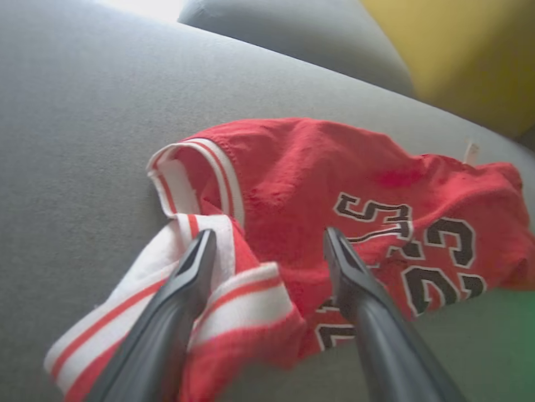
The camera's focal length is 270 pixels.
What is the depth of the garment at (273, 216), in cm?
17.6
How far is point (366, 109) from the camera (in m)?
0.39
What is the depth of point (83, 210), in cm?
17.0
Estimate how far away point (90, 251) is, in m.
0.16
